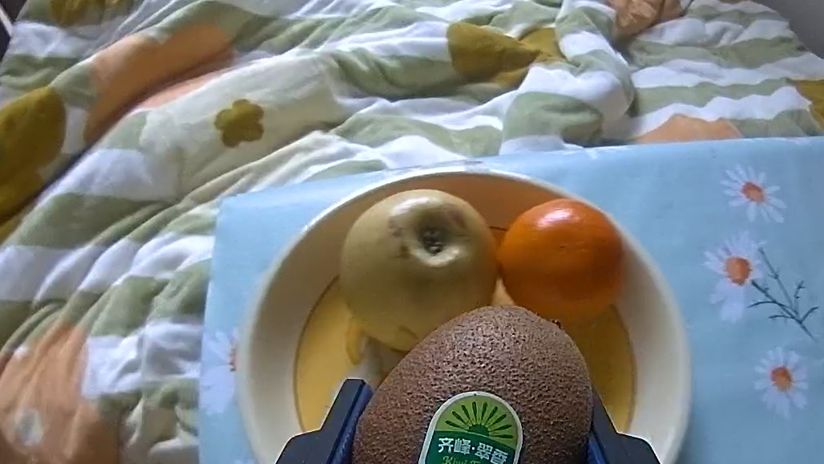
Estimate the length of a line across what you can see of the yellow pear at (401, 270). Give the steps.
Physical size ~ 6.7 cm
Endpoints: (346, 303), (485, 223)
Size in the image = sqrt((485 - 346)**2 + (303 - 223)**2) = 160 px
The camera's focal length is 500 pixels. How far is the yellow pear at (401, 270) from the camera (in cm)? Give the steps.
Distance = focal length * physical size / size in the image = 500 * 6.7 / 160 = 20.9 cm
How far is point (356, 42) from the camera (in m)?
0.648
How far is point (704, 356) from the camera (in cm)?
23.9
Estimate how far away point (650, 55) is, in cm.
73.9
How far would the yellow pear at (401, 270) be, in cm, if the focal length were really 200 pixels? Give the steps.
Distance = focal length * physical size / size in the image = 200 * 6.7 / 160 = 8.4 cm
